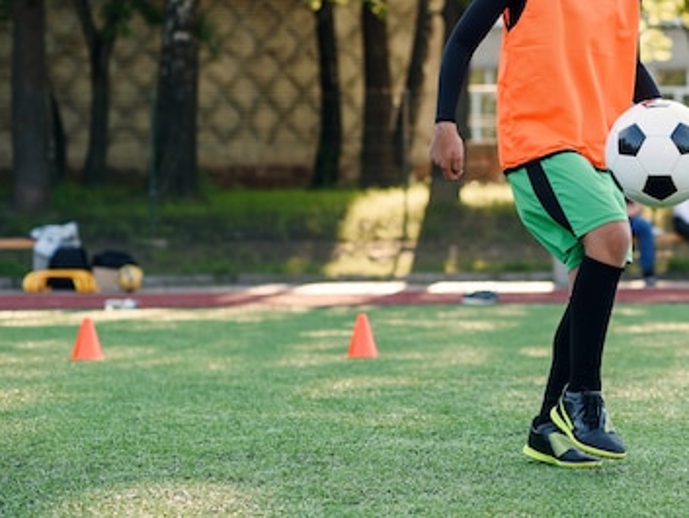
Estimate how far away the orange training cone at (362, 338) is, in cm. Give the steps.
Opposite edges: (362, 312), (362, 359)
True span ≈ 26.2 cm
Span in the image = 359 - 312 = 47 px
Focal length ≈ 1910 px
Depth = focal length · true span / span in the image = 1910 · 26.2 / 47 = 1064.7 cm
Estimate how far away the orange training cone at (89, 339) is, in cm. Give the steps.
Opposite edges: (87, 317), (87, 361)
True span ≈ 24.8 cm
Span in the image = 361 - 317 = 44 px
Depth = focal length · true span / span in the image = 1910 · 24.8 / 44 = 1076.5 cm
